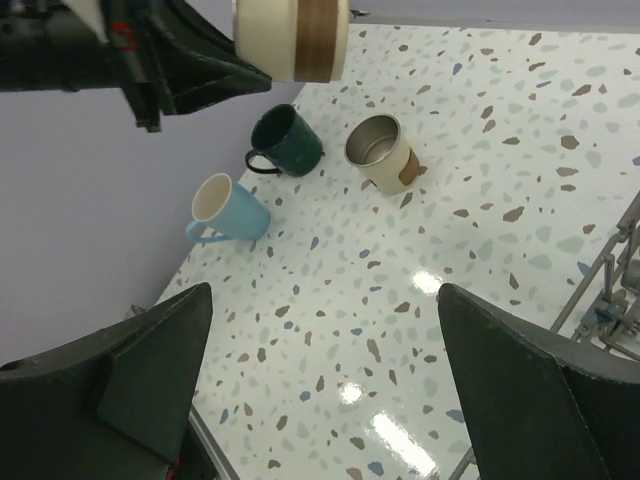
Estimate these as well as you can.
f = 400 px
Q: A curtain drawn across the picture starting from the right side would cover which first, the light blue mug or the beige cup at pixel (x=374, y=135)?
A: The beige cup
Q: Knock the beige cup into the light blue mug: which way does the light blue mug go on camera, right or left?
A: Left
